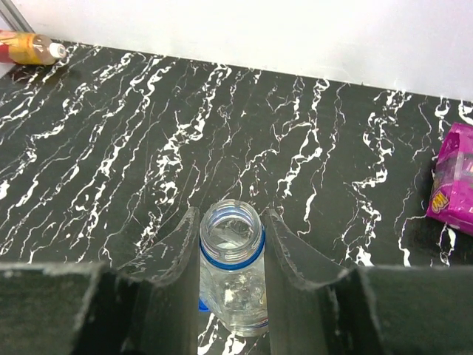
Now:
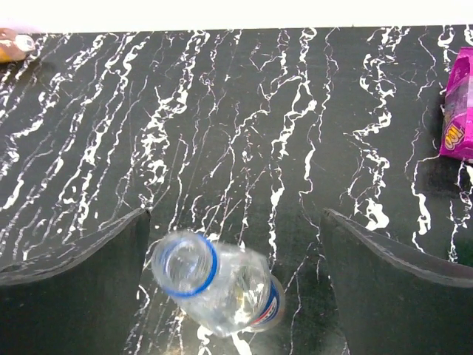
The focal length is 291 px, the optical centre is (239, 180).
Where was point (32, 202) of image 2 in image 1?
[44, 204]
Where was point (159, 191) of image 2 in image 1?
[168, 211]
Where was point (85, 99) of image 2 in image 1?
[107, 112]
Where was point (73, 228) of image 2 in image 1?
[82, 235]
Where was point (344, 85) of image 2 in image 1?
[348, 138]
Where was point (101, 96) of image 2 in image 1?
[123, 112]
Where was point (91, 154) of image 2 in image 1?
[107, 166]
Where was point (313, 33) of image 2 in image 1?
[326, 85]
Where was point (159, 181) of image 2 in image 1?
[169, 202]
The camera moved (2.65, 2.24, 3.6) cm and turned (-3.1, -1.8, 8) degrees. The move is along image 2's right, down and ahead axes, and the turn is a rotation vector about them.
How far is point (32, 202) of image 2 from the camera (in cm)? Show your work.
Match in image 1: (44, 204)
Lens distortion: small
Corrected for the turn = (44, 204) rotated by (3.1, 1.8, -8) degrees = (62, 214)
Shift in x = 62 - 32 = 30 px
Pixels from centre = 62 - 239 = -177 px
Depth = (focal length × move right - pixels from centre × move ahead) / shift = (291 × 2.65 - (-177) × 3.6) / 30 = (771.15 - (-637.2)) / 30 = 1408.35 / 30 = 46.9 cm
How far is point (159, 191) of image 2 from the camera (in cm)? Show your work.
Match in image 1: (168, 211)
Lens distortion: small
Corrected for the turn = (168, 211) rotated by (3.1, 1.8, -8) degrees = (182, 204)
Shift in x = 182 - 159 = 23 px
Pixels from centre = 182 - 239 = -57 px
Depth = (focal length × move right - pixels from centre × move ahead) / shift = (291 × 2.65 - (-57) × 3.6) / 23 = (771.15 - (-205.2)) / 23 = 976.35 / 23 = 42.5 cm
